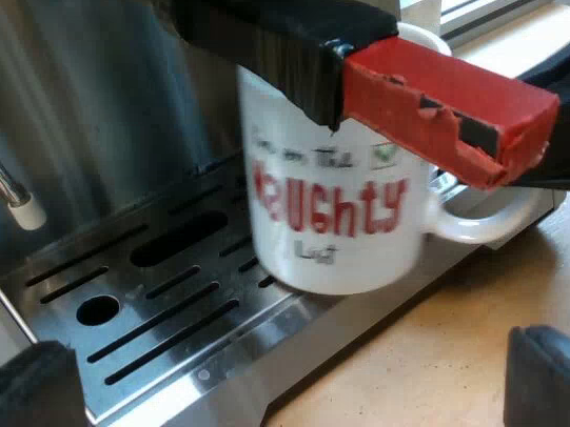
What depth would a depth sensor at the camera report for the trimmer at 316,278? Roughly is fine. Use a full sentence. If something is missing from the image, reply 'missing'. missing
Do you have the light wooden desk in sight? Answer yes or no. Yes
